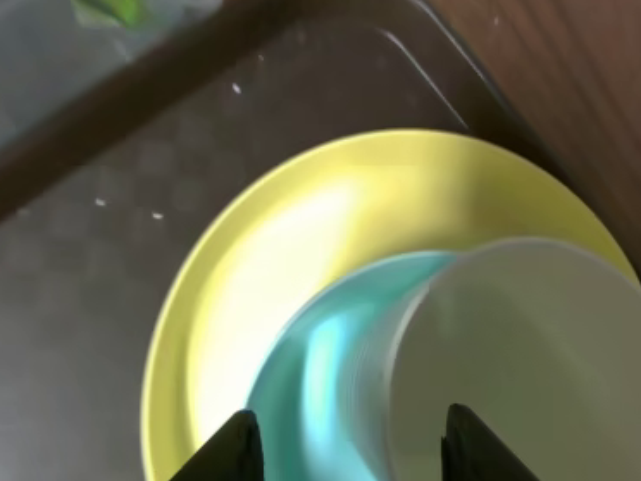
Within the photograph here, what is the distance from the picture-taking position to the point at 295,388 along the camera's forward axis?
18.1 centimetres

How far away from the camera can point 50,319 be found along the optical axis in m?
0.18

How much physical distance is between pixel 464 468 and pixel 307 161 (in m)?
0.13

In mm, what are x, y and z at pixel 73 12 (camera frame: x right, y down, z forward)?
(-82, -75, 189)

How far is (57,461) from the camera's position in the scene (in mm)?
178

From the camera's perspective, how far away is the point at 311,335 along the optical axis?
0.18m

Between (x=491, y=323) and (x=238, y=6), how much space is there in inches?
5.84

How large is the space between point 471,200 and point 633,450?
104mm

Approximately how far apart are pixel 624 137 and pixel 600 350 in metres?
0.15

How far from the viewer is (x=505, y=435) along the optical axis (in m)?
0.12

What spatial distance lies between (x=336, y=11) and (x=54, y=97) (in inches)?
4.24

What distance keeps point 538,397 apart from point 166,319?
0.11 m

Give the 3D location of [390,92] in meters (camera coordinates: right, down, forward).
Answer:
(0.028, -0.058, 0.221)

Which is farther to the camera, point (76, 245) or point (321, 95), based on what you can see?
point (321, 95)

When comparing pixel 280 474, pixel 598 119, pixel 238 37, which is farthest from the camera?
pixel 598 119

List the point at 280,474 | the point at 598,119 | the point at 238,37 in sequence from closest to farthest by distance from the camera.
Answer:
the point at 280,474 → the point at 238,37 → the point at 598,119

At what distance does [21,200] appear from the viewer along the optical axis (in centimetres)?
18.6

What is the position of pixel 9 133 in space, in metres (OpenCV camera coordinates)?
(-0.098, -0.034, 0.180)

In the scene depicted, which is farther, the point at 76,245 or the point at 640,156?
the point at 640,156

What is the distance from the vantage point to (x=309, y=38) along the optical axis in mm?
216

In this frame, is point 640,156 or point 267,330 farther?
point 640,156

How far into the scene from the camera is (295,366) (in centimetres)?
18.2

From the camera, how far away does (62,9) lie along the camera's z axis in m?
0.19
